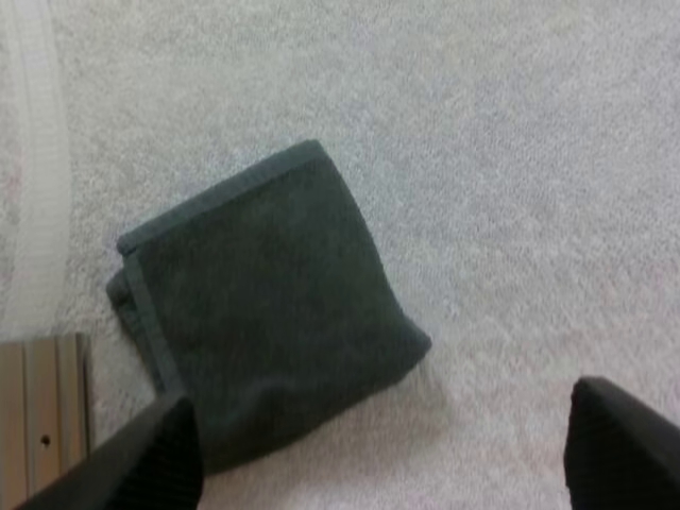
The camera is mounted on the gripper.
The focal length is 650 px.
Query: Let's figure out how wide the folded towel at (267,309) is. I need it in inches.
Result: About 5.5 inches, judging by the image.
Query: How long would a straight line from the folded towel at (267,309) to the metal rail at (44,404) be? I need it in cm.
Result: Close to 13.7 centimetres.
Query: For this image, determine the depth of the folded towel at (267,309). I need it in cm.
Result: Approximately 35.8 centimetres.
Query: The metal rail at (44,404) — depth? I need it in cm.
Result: It's roughly 36.6 centimetres from the lens.
